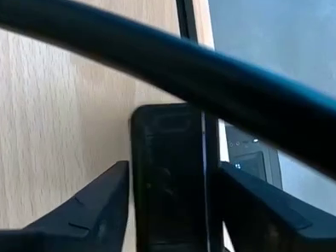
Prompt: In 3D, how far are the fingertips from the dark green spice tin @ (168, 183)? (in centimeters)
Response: 1.7 centimeters

